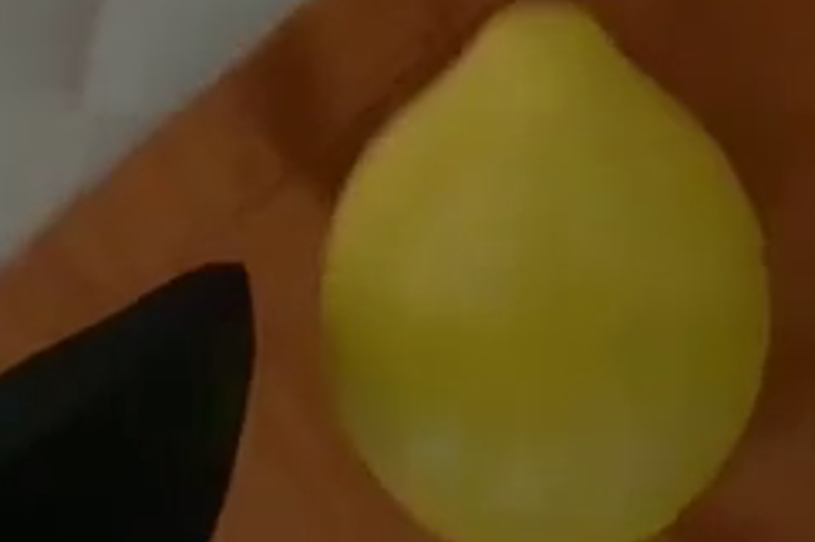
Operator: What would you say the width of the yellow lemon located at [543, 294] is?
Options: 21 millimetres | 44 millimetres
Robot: 44 millimetres
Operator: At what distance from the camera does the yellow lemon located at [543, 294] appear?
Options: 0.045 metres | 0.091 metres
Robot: 0.091 metres
